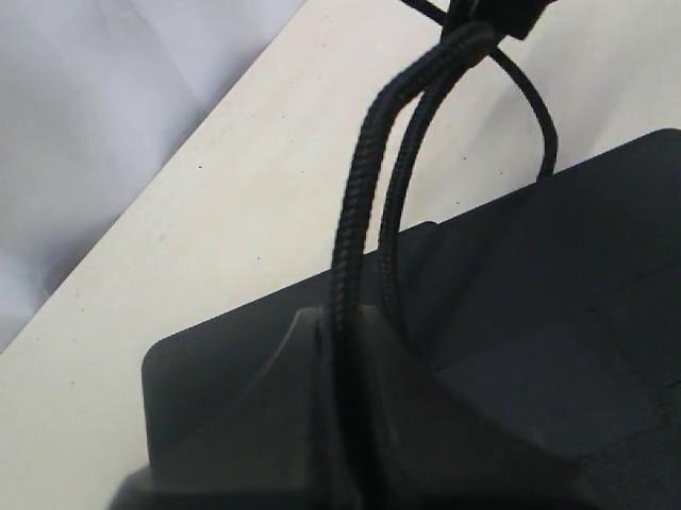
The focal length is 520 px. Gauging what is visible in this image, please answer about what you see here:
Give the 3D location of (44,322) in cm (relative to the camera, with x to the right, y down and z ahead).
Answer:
(-19.8, 6.1, 35.6)

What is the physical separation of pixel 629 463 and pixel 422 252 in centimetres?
10.5

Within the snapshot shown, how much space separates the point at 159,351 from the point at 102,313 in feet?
0.442

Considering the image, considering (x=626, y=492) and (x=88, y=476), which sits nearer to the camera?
(x=626, y=492)

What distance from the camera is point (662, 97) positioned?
31.5cm

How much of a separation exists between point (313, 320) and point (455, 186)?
23.2cm

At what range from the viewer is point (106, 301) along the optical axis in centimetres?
35.0

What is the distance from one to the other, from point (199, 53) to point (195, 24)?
0.84 inches

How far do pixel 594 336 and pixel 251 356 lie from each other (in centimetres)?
13.4

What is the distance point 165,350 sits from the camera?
0.763 ft

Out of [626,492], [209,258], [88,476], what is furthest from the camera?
[209,258]

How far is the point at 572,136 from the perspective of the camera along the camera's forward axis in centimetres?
31.7

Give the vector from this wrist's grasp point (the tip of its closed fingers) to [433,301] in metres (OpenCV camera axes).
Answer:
(0.037, -0.003, 0.095)

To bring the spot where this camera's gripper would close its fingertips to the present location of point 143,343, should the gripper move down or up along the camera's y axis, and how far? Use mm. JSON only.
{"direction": "down", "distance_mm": 37}

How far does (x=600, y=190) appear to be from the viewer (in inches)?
8.75

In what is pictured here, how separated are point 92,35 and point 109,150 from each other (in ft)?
0.252

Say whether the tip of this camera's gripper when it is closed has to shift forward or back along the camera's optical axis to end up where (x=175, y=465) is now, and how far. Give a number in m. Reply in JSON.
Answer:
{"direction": "back", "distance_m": 0.060}

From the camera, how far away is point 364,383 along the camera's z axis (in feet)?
0.269

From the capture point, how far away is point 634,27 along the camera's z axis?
1.153 ft

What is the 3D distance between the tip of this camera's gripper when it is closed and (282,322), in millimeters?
112

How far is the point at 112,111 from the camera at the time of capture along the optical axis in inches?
14.30

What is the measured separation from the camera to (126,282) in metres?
0.354

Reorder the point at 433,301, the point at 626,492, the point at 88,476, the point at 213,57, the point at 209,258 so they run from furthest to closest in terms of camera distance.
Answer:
the point at 213,57
the point at 209,258
the point at 88,476
the point at 433,301
the point at 626,492

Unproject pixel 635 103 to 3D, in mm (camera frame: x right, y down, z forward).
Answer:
(178, -77, 317)

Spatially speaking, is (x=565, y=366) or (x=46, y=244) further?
(x=46, y=244)

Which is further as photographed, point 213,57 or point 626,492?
point 213,57

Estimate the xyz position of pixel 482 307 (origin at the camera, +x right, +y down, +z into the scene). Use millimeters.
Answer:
(57, 30, 208)
